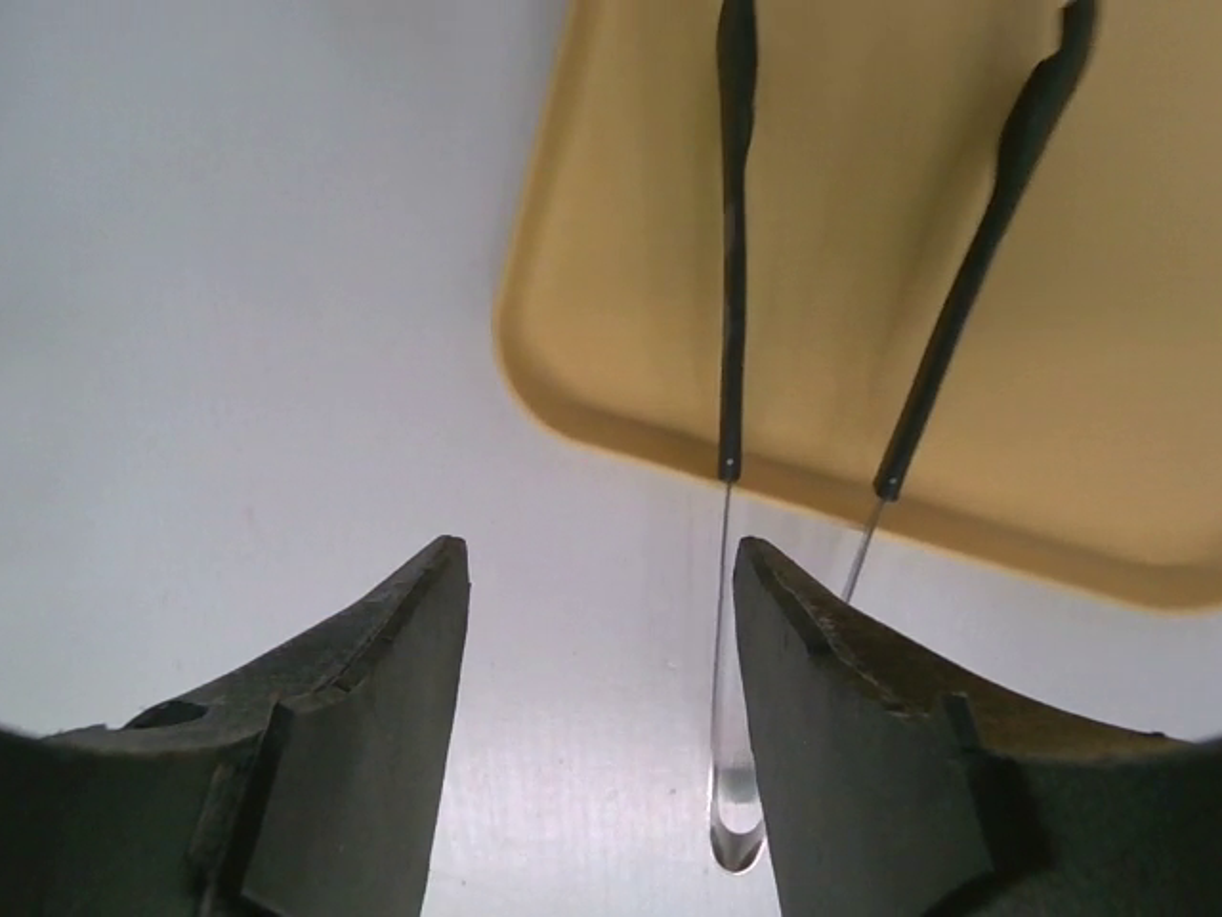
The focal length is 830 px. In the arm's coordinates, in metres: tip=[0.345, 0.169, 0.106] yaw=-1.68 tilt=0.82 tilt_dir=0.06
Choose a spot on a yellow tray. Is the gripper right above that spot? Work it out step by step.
Yellow tray: at (1184, 323)
Where the gripper would land: (660, 488)
Offset right in the image: about 0.137 m
Offset up in the image: about 0.046 m
Image right, in the arm's axes = (cos(yaw), sin(yaw)) = (cos(-1.68), sin(-1.68)) = (-0.109, -0.994)
Image up, in the arm's axes = (-sin(yaw), cos(yaw)) = (0.994, -0.109)
Move = offset right * image right + offset up * image up = 0.137 * (-0.109, -0.994) + 0.046 * (0.994, -0.109) = (0.031, -0.141) m
Target = tip + move = (0.345, 0.169) + (0.031, -0.141) = (0.376, 0.028) m
Distance to move = sqrt(0.031^2 + (-0.141)^2) = 0.144 m
Lined up (within 0.02 m)? 0.144 >= 0.02, so no
